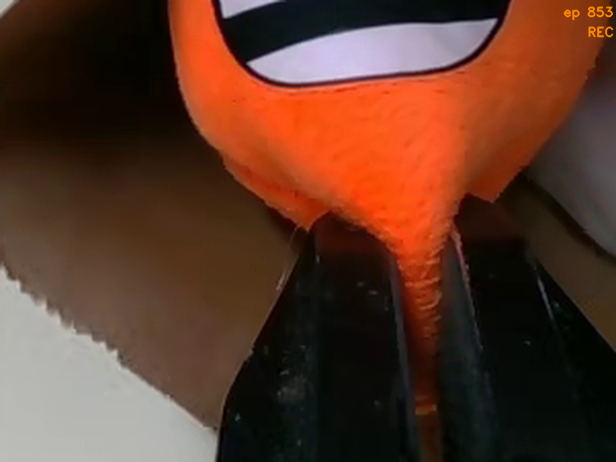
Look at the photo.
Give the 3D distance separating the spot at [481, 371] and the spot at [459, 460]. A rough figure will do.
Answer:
9mm.
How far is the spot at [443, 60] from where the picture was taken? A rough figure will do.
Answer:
91mm.
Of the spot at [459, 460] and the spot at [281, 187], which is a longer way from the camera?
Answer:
The spot at [281, 187].
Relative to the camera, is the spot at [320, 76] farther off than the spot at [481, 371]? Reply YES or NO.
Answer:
YES.
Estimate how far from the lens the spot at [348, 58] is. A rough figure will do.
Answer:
93mm.
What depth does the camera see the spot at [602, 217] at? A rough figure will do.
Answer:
145mm.
